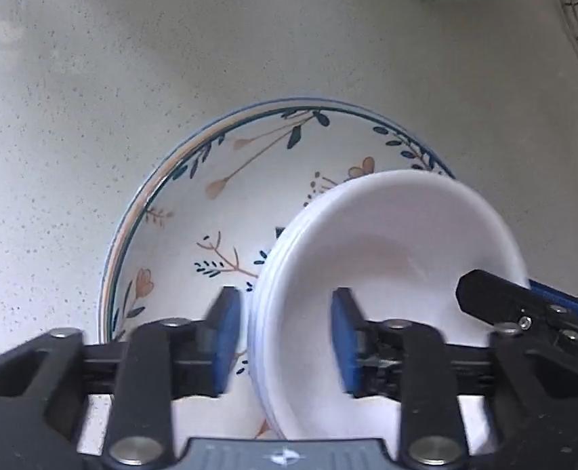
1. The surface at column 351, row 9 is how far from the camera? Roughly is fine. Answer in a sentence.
The distance between the lens and the surface at column 351, row 9 is 28 centimetres.
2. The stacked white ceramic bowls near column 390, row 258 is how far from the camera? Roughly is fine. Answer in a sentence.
The distance between the lens and the stacked white ceramic bowls near column 390, row 258 is 20 centimetres.
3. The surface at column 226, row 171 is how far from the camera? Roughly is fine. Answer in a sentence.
The distance between the lens and the surface at column 226, row 171 is 21 centimetres.
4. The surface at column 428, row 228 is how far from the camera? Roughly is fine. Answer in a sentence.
The distance between the lens and the surface at column 428, row 228 is 19 centimetres.
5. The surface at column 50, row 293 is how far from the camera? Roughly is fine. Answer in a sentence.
The distance between the lens and the surface at column 50, row 293 is 21 centimetres.
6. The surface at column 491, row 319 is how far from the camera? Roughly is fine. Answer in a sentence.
The distance between the lens and the surface at column 491, row 319 is 19 centimetres.
